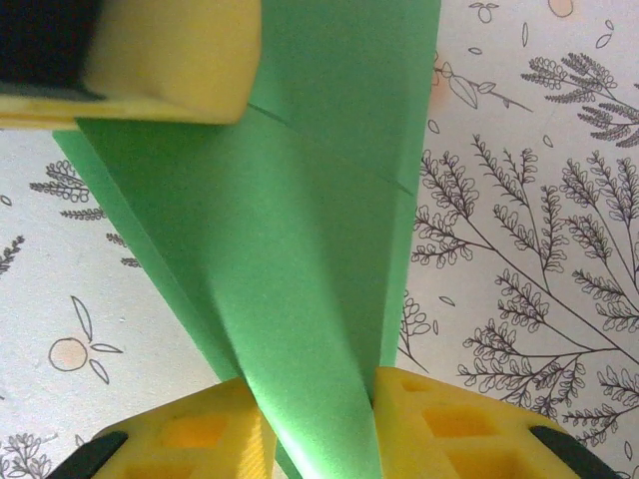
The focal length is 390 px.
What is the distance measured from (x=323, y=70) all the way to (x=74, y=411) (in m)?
0.10

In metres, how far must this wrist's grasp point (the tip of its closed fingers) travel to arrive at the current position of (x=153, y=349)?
0.04

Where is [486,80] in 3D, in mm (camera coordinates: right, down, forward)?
(51, -49, 120)

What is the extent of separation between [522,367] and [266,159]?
9.1 cm

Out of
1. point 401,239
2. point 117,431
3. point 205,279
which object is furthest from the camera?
point 401,239

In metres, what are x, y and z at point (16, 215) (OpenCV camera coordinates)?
(-0.075, -0.006, 0.095)

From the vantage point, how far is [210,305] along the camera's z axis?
8.4cm

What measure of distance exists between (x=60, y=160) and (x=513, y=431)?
0.380 feet

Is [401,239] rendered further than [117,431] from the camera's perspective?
Yes

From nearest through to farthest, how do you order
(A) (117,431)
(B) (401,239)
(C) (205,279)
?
(A) (117,431), (C) (205,279), (B) (401,239)

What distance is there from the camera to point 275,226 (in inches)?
3.50

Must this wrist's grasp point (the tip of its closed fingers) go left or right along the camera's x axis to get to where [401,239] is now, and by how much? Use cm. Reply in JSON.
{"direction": "right", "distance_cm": 2.0}

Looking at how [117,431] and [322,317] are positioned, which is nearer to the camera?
[117,431]

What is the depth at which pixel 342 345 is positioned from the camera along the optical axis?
0.295 feet

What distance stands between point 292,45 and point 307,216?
0.05 metres

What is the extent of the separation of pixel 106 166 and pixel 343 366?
0.07m

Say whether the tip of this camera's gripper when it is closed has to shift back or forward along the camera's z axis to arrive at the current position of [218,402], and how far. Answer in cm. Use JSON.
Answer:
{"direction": "back", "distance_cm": 2.0}

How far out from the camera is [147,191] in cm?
8.4

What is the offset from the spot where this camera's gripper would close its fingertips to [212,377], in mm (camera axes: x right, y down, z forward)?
(-29, -1, 4)

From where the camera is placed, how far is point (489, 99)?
0.12 meters

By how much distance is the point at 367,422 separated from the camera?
0.291ft

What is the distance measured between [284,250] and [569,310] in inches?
3.45

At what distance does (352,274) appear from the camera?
0.311 feet

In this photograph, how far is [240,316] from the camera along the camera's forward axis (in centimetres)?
8.5

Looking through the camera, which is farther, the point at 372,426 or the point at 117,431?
the point at 372,426

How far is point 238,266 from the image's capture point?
0.09 meters

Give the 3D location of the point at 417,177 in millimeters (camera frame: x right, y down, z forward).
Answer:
(27, -18, 111)
